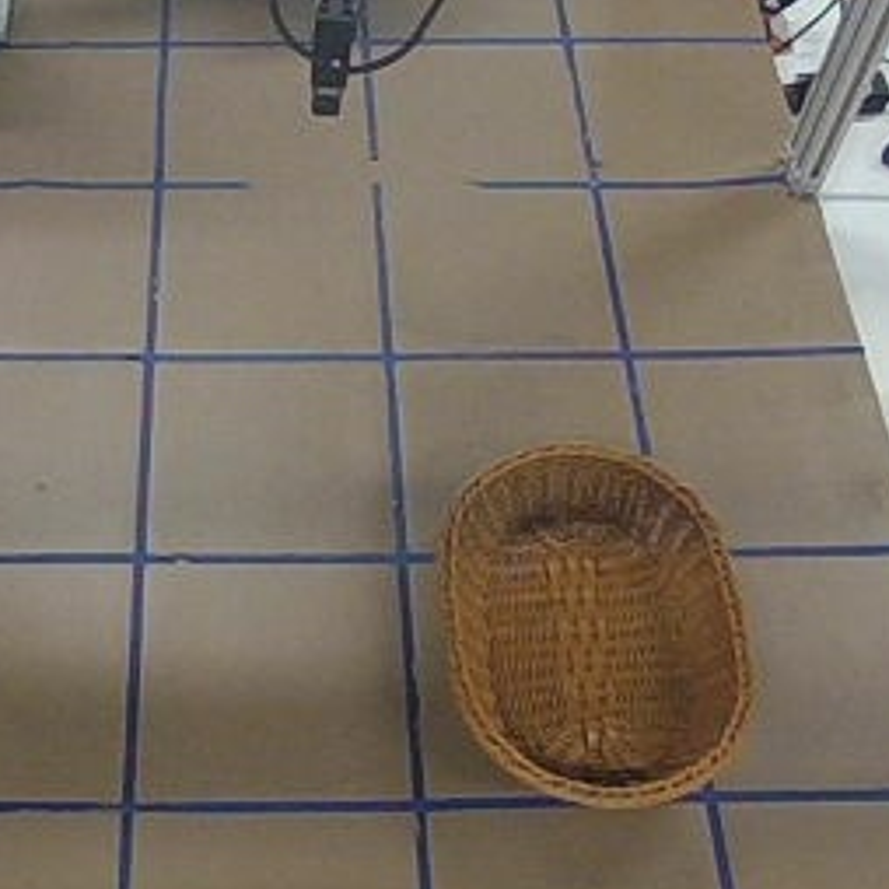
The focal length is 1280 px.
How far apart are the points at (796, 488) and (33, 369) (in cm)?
75.1
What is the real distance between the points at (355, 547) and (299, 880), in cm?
32.2
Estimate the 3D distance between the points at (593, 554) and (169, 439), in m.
0.417
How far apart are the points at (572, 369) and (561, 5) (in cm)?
57.6
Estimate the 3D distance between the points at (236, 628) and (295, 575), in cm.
7.7
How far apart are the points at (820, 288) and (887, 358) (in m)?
0.123
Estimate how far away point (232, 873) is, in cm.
103.4
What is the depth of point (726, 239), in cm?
137.7
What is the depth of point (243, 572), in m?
1.176
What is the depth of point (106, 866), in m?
1.037
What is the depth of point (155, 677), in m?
1.119
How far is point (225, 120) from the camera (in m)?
1.470
